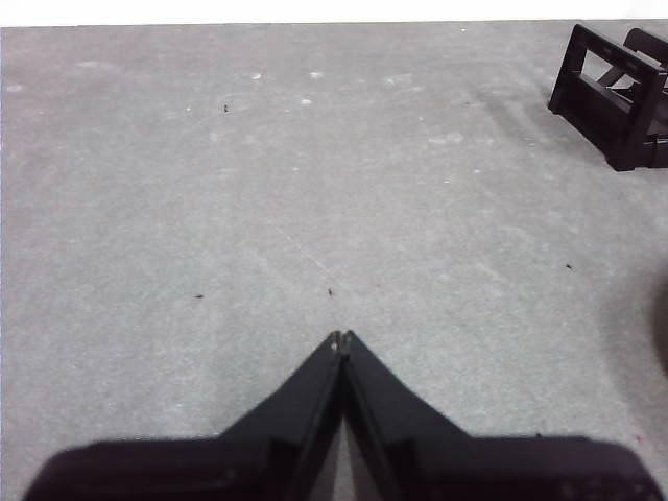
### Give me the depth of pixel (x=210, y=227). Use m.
Roughly 0.304m

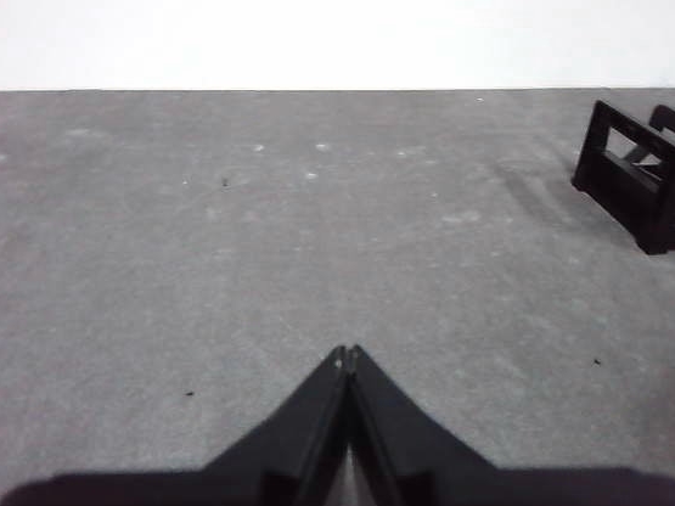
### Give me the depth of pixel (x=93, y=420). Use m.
Roughly 0.262m

